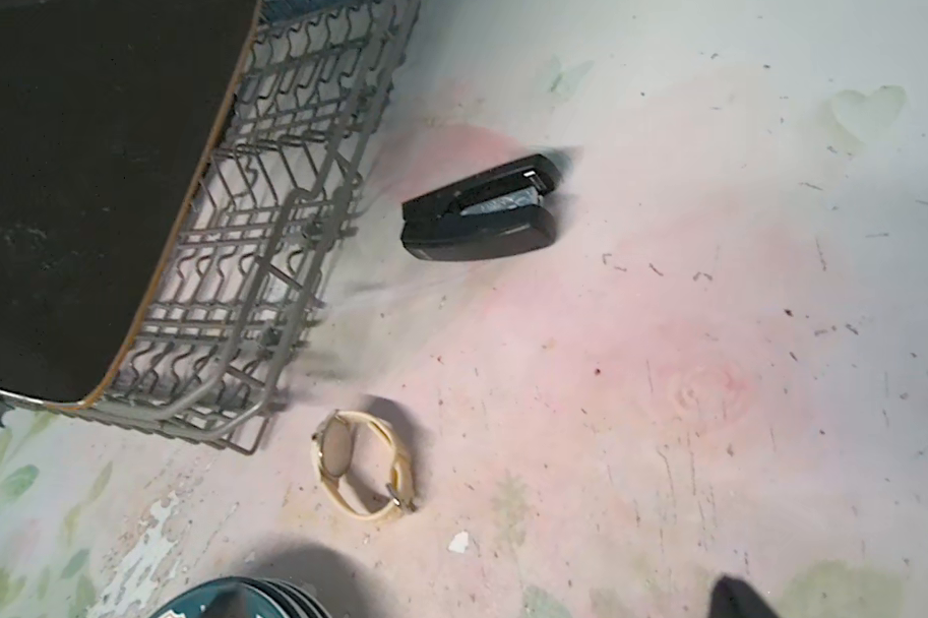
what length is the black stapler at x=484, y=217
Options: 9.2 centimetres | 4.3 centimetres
9.2 centimetres

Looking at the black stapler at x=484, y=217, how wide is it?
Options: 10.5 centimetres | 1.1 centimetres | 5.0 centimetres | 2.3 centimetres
5.0 centimetres

